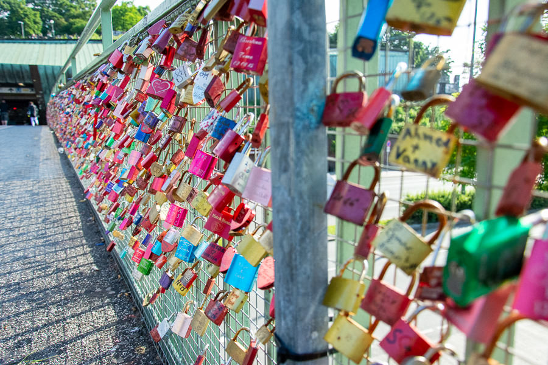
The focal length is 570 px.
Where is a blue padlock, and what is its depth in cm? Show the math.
Location: (241, 274)
Endpoints: (235, 253), (248, 292)
Size in the image = √((248 − 235)² + (292 − 253)²) = 41 px
Physical size ≈ 3.8 cm
Distance from the camera = focal length × physical size / size in the image = 570 × 3.8 / 41 = 52.8 cm
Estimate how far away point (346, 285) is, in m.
0.424
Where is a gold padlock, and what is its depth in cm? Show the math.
Location: (408, 238)
Endpoints: (389, 260), (439, 204)
Size in the image = √((439 − 389)² + (260 − 204)²) = 75 px
Physical size ≈ 5.0 cm
Distance from the camera = focal length × physical size / size in the image = 570 × 5.0 / 75 = 38.0 cm
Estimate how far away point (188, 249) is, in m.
0.676
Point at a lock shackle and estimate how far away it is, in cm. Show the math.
Location: (501, 330)
Endpoints: (481, 356), (517, 311)
Size in the image = √((517 − 481)² + (356 − 311)²) = 58 px
Physical size ≈ 3.2 cm
Distance from the camera = focal length × physical size / size in the image = 570 × 3.2 / 58 = 31.4 cm
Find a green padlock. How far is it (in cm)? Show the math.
Location: (484, 258)
Endpoints: (447, 294), (520, 222)
Size in the image = √((520 − 447)² + (294 − 222)²) = 103 px
Physical size ≈ 5.7 cm
Distance from the camera = focal length × physical size / size in the image = 570 × 5.7 / 103 = 31.5 cm
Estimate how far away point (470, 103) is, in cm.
32.8
